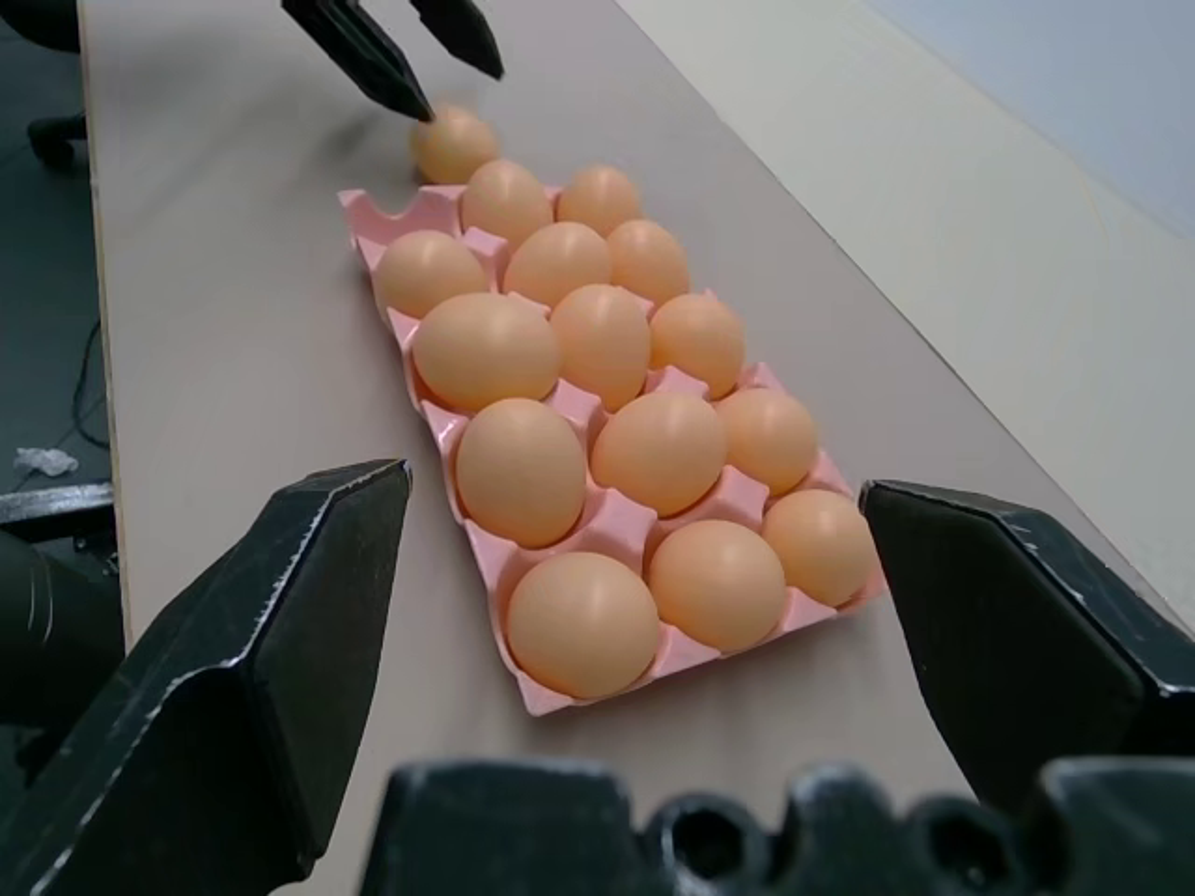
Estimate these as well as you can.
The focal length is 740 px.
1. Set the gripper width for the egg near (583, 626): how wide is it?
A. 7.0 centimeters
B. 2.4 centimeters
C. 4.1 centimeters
C
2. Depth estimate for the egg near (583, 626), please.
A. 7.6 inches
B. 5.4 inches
A
